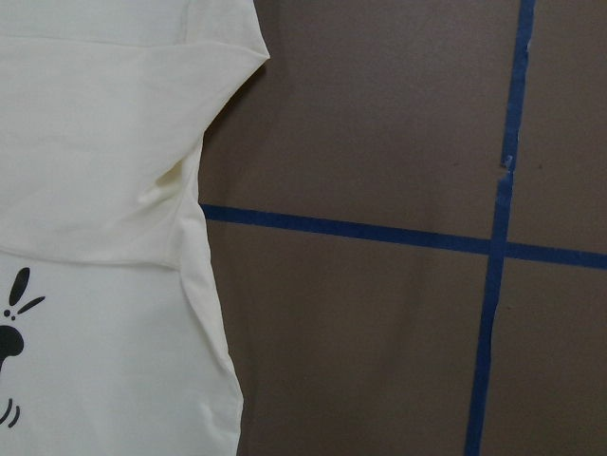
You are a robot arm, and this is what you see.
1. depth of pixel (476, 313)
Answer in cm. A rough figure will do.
approx. 29 cm
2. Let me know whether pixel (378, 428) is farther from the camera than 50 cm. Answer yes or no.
no
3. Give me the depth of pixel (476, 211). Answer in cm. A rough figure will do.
approx. 29 cm
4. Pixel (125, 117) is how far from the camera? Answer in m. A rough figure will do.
approx. 0.30 m
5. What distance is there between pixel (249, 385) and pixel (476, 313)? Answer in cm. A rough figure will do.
approx. 16 cm
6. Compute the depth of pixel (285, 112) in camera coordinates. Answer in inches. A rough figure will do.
approx. 12 in
